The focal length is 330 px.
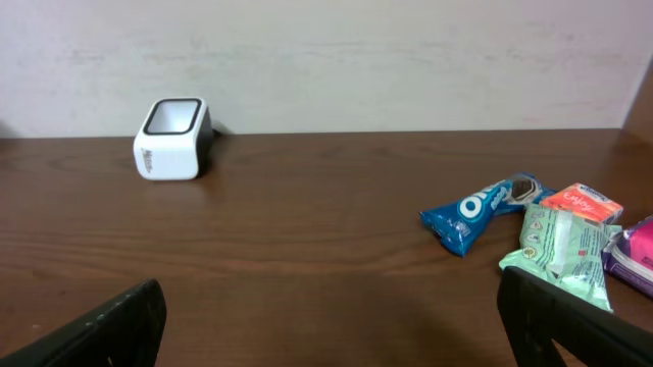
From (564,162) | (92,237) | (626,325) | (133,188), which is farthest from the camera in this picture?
(564,162)

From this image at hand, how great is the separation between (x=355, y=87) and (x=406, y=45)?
0.341 ft

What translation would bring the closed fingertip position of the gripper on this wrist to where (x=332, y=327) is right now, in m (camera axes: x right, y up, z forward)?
(0.007, -0.085, 0.177)

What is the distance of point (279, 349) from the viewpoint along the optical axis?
25.6 cm

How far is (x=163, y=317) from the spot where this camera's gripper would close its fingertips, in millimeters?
47

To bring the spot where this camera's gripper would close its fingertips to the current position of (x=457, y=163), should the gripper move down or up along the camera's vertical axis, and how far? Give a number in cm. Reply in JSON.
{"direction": "up", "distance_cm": 6.3}

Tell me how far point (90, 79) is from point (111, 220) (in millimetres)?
303

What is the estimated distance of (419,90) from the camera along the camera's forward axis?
57.1 centimetres

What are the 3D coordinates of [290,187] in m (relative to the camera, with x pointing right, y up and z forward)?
(-0.046, -0.007, 0.457)

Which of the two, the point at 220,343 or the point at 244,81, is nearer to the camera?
the point at 220,343

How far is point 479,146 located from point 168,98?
1.763 feet

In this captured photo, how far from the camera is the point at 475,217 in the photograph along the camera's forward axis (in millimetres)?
344

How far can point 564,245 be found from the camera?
299 millimetres

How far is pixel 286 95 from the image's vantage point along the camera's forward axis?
570 millimetres

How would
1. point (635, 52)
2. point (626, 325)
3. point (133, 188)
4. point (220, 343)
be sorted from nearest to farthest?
point (626, 325) → point (220, 343) → point (133, 188) → point (635, 52)

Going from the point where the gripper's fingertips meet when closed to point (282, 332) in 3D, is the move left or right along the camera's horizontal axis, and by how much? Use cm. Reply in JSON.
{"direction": "left", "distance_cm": 3.4}

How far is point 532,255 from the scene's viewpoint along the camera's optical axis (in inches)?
11.83

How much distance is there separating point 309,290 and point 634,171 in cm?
50.8

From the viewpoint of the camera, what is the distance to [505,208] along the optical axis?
15.01 inches

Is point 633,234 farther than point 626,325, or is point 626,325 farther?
point 633,234

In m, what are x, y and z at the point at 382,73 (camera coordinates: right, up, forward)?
(0.098, 0.182, 0.554)

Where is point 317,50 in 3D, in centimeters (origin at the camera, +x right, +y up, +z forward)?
(-0.9, 21.2, 53.2)

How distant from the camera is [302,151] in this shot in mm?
550

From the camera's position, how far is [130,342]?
8.0 cm

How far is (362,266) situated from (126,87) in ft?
1.66

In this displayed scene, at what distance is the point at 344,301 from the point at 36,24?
2.032ft

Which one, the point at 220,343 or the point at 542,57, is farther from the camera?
the point at 542,57
